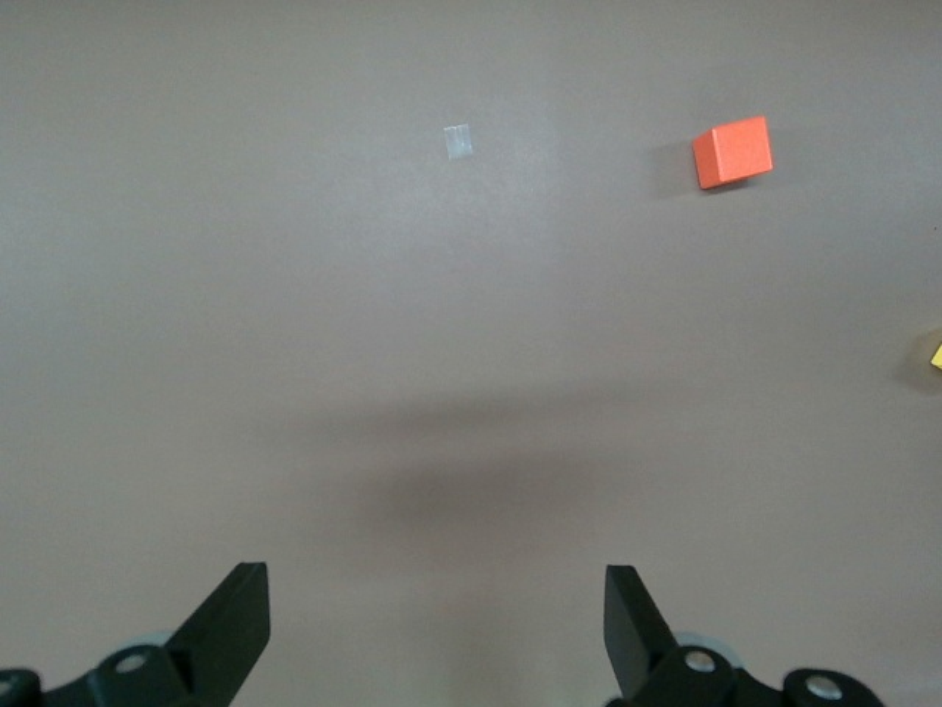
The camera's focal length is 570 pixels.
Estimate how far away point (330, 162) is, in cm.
55.9
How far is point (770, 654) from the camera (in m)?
0.65
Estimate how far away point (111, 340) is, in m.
0.58
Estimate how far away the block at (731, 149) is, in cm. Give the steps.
True size ≈ 5.2 cm
Opposite edges: (725, 124), (739, 179)
Apparent size = √((739 − 725)² + (179 − 124)²) = 57 px
Depth = focal length × true size / apparent size = 570 × 5.2 / 57 = 52.0 cm
